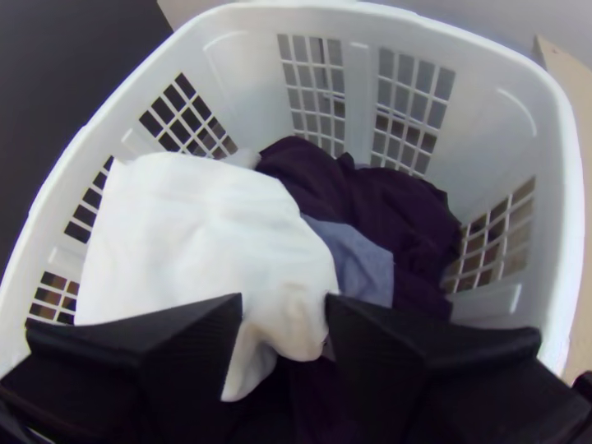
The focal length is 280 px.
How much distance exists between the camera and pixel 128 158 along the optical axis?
0.266 metres

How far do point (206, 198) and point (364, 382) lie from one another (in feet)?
0.355

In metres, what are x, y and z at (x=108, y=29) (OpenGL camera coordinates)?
(-0.511, 0.545, -0.522)

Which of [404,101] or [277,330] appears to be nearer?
[277,330]

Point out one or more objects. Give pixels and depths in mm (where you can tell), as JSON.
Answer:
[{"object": "grey-blue cloth", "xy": [361, 262]}, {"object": "dark purple garment", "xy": [369, 201]}, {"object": "white cloth", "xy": [196, 221], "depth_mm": 129}]

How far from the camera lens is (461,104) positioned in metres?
0.229

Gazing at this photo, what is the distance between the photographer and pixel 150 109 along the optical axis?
26.5 centimetres

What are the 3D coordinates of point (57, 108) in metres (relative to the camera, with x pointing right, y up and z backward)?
(-0.625, 0.306, -0.505)

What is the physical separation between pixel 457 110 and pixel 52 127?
86.5cm

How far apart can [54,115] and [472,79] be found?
866mm

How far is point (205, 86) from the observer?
0.314 meters

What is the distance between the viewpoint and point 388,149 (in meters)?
0.346

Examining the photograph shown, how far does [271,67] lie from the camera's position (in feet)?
1.031

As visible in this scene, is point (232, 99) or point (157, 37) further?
point (157, 37)

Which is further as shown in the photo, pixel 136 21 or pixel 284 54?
pixel 136 21

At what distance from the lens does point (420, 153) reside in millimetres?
315

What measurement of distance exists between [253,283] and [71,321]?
29.3 centimetres

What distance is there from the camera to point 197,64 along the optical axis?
11.51 inches
